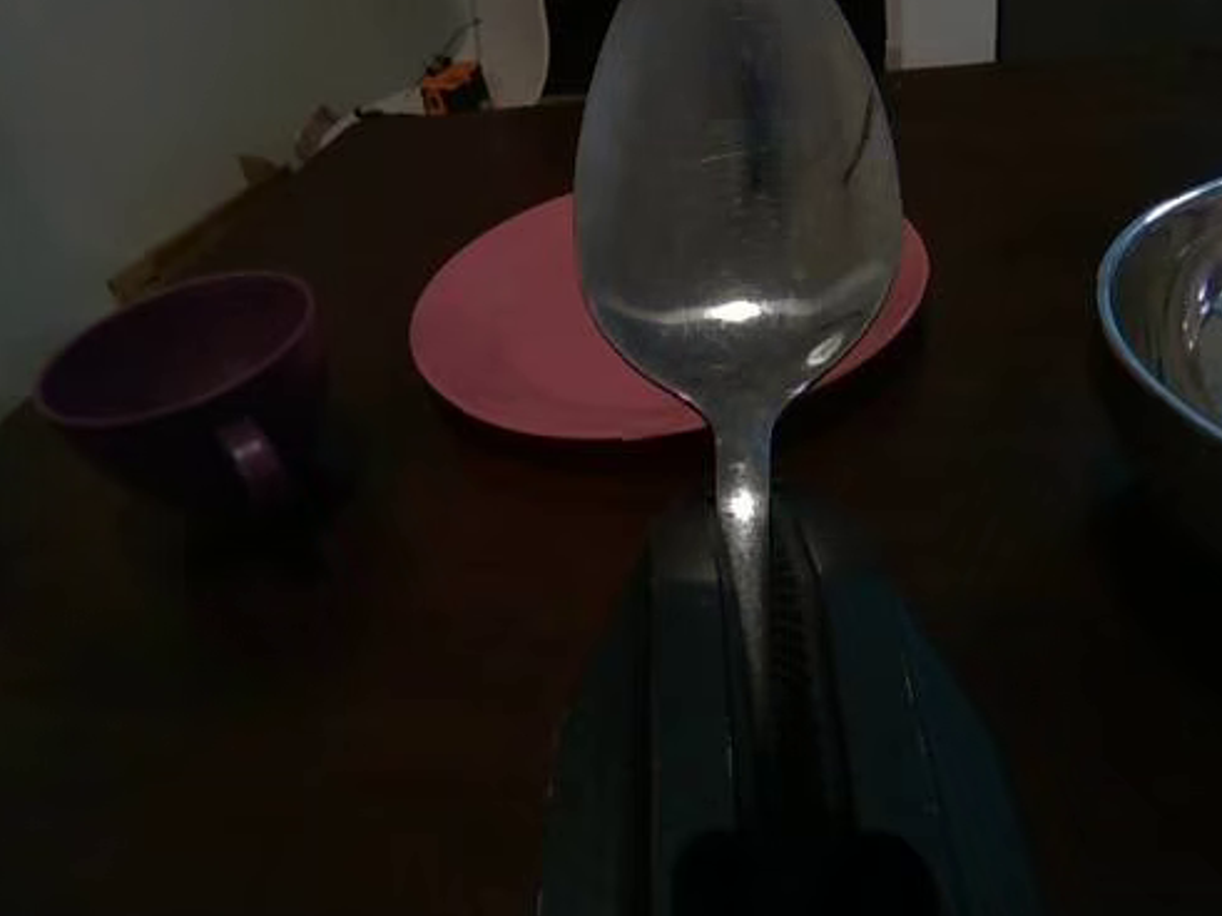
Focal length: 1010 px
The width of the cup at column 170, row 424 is 9.1 cm.
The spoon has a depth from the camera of 13.2 cm.
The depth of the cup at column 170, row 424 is 29.8 cm.
